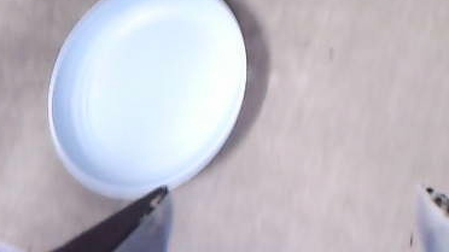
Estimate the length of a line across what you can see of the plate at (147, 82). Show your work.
Real span ≈ 18.7 cm
Edges: (50, 88), (244, 88)
Span in pixels = 244 - 50 = 194 px
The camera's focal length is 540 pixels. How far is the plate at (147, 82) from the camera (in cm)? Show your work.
Depth = focal length × real span / span in pixels = 540 × 18.7 / 194 = 52.1 cm
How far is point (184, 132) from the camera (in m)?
0.49
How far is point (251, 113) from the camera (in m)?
0.48
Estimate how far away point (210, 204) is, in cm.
46.4
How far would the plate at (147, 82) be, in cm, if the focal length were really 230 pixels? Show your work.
Depth = focal length × real span / span in pixels = 230 × 18.7 / 194 = 22.2 cm
